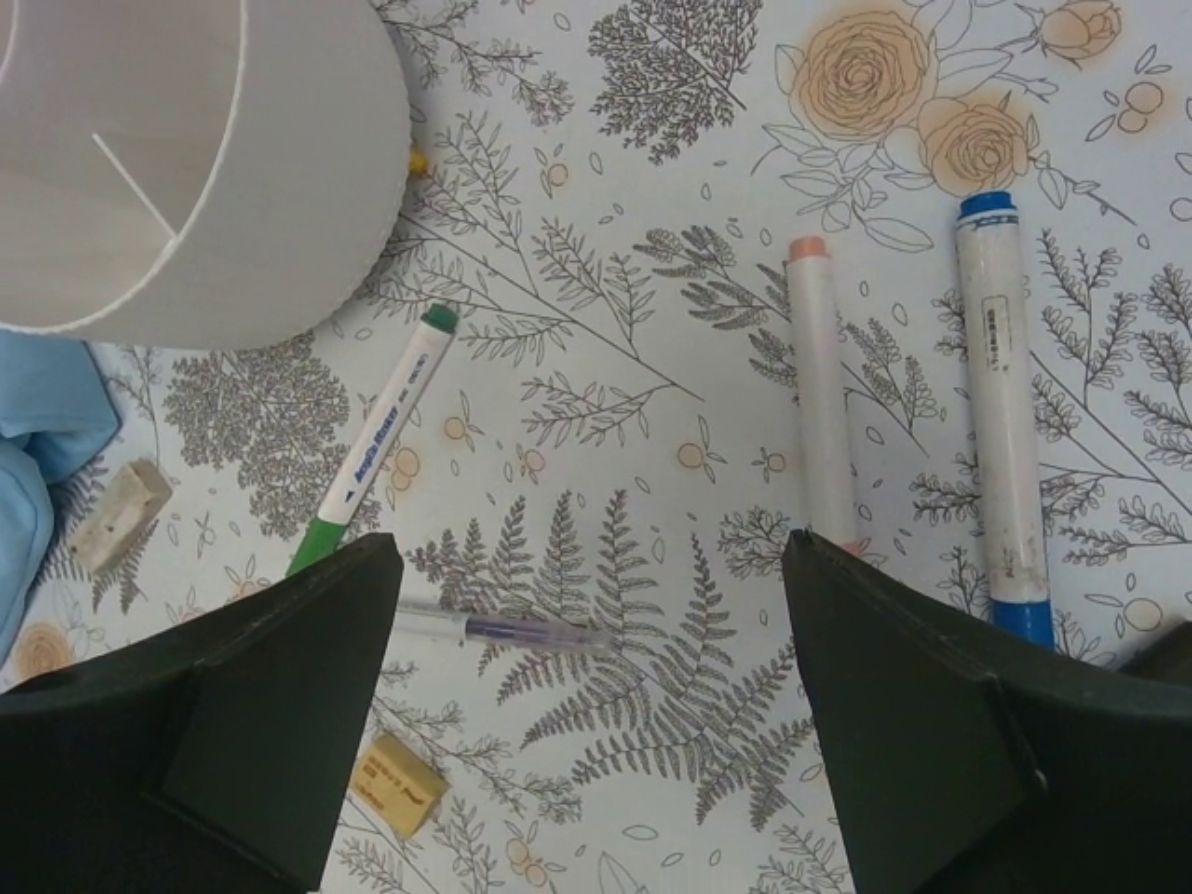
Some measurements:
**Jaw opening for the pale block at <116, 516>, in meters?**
about 0.022 meters

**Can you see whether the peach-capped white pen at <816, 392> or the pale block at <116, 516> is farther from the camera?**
the pale block

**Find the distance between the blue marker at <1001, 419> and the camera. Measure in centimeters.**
about 19.8 centimeters

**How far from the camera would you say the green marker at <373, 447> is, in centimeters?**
about 27.0 centimeters

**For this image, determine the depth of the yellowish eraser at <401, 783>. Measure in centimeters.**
about 26.8 centimeters

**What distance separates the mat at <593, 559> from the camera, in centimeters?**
about 25.3 centimeters

